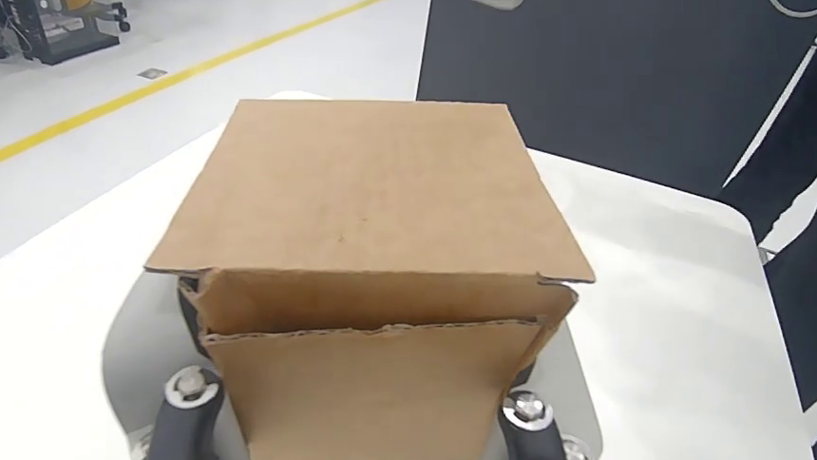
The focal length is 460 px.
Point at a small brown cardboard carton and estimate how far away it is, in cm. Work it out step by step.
Position in the image: (372, 265)
Endpoints: (180, 282), (568, 282)
Apparent size = 568 - 180 = 388 px
Real size: about 7.5 cm
Depth = focal length * real size / apparent size = 460 * 7.5 / 388 = 8.9 cm
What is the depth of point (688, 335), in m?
0.34
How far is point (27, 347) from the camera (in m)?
0.30
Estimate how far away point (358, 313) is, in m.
0.09
